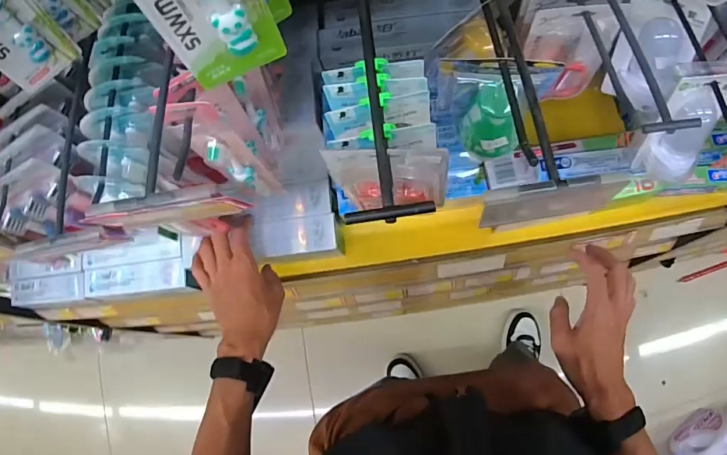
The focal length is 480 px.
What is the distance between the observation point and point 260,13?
20.1cm

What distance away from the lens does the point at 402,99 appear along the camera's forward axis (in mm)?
310

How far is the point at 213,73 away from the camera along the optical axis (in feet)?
0.744

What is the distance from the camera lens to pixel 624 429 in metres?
0.371

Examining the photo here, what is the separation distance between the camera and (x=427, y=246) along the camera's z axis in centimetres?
61.5

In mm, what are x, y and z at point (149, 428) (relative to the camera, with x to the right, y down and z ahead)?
(-724, 671, 1389)

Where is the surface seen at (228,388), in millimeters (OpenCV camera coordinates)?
(-136, 159, 446)

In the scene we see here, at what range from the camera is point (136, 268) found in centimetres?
60.0

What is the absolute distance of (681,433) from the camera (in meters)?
1.091

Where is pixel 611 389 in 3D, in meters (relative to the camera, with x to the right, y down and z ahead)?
(0.234, 0.158, 0.395)

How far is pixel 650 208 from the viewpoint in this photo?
22.20 inches

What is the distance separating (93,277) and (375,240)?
16.04 inches

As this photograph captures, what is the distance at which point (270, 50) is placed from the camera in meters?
0.231
